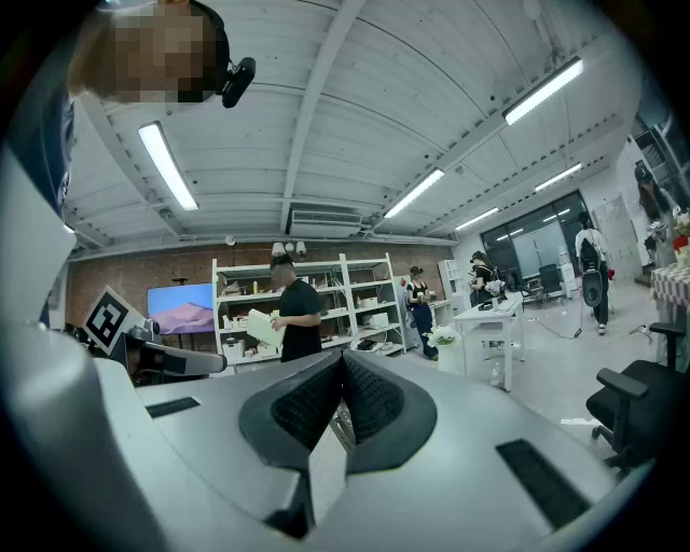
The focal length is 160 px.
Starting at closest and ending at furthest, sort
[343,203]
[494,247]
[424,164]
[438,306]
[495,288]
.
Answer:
[495,288]
[424,164]
[343,203]
[438,306]
[494,247]

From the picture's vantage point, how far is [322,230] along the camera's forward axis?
9.821 ft

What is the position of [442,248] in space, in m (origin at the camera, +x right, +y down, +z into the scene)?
(3.334, -0.829, 5.117)

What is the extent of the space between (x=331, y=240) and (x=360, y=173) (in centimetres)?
153.0

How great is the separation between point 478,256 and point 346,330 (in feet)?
8.796

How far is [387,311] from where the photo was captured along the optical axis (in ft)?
10.553

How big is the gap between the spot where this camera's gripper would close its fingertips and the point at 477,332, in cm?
202.0

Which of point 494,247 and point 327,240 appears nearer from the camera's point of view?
point 327,240

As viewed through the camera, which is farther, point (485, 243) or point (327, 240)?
point (485, 243)

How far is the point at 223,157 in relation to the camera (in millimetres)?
1375

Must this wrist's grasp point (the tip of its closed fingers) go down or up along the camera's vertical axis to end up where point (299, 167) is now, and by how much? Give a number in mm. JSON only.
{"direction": "up", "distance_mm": 1417}

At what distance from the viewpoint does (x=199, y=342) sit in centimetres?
199.2

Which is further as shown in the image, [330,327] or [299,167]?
[330,327]

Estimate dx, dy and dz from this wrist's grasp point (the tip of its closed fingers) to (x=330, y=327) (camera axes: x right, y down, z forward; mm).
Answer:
(-283, 986, 2893)

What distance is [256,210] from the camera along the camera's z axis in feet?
8.089

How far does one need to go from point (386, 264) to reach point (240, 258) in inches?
123.93

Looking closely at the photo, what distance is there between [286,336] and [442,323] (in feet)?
12.620

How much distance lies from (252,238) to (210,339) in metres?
1.865

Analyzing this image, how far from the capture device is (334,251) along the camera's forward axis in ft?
11.447

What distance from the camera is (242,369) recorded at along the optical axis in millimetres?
1938

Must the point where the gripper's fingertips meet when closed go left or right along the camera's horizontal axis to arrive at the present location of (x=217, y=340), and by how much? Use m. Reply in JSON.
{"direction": "left", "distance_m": 1.709}

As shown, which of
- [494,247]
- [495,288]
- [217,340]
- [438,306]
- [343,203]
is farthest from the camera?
[494,247]

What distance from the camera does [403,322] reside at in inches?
117.83

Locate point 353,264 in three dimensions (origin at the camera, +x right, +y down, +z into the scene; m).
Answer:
(0.135, -0.146, 2.996)

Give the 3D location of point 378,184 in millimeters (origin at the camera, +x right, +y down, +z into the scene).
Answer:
(541, -1429, 2447)

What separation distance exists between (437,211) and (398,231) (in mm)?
1208

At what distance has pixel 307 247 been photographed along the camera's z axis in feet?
10.705
